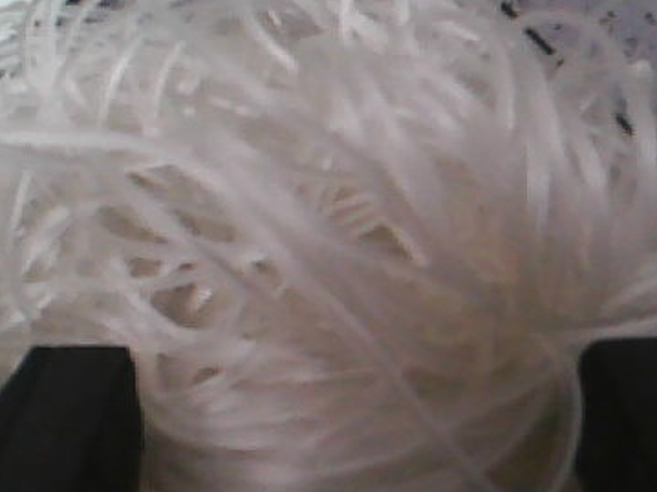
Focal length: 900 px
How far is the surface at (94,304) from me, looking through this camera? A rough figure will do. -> about 0.12 meters
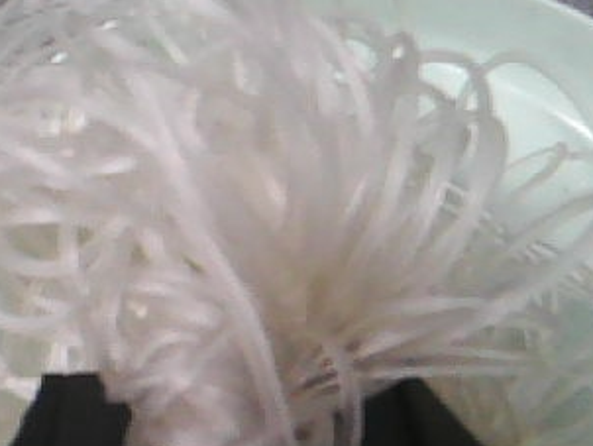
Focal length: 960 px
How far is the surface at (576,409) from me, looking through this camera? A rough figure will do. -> about 0.19 meters
